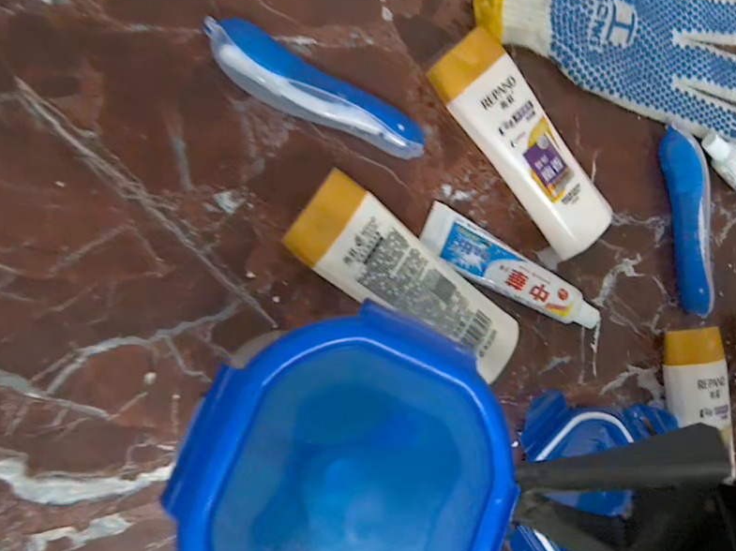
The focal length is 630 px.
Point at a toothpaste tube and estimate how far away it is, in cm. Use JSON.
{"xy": [464, 245], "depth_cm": 32.4}
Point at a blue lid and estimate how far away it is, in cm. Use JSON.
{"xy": [339, 495], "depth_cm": 16.2}
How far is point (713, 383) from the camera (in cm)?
35.9
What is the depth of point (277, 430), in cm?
15.7
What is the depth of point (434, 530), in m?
0.169
